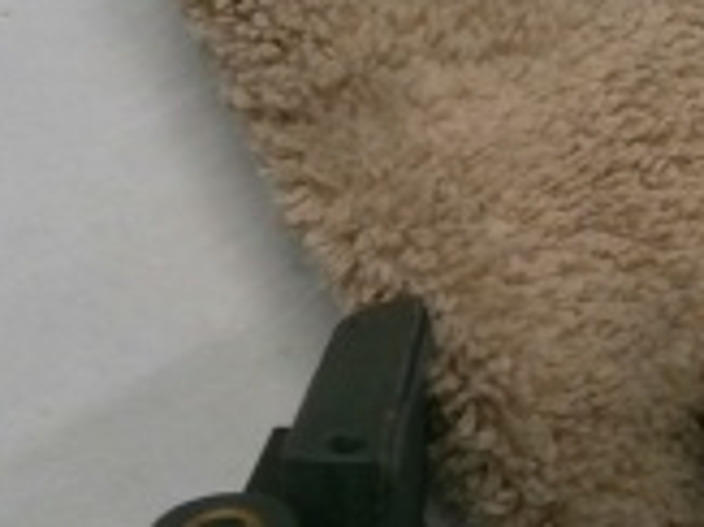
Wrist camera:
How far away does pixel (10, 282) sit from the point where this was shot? Roughly 12.1 centimeters.
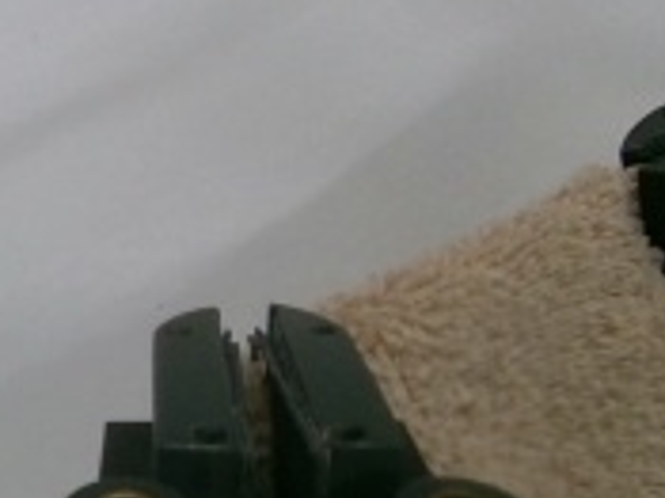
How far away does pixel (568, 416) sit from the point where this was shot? Roughly 15.0 centimeters.
